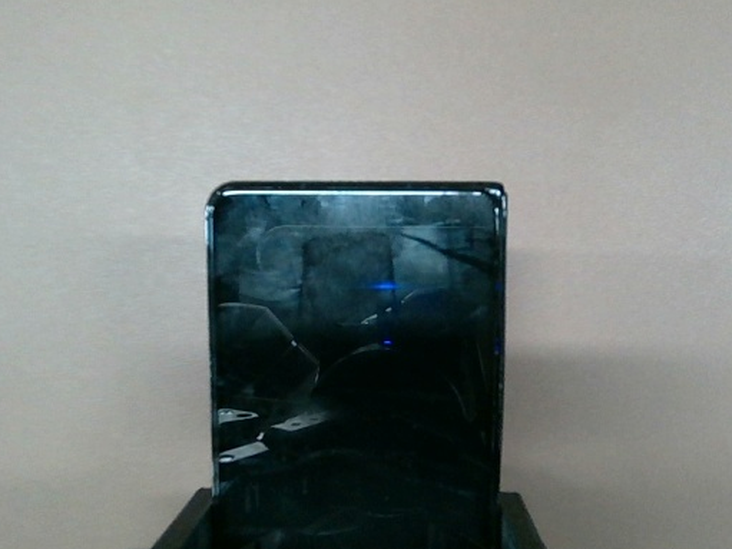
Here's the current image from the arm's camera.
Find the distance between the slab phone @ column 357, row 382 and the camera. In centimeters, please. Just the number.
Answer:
12.7
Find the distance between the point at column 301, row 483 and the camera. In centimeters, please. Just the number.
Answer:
12.8
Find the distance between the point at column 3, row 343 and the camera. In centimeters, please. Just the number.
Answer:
19.6
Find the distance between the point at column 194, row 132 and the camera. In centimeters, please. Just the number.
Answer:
19.8
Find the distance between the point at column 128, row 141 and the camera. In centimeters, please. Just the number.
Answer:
19.7
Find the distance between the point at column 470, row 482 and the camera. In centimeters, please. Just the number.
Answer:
12.5
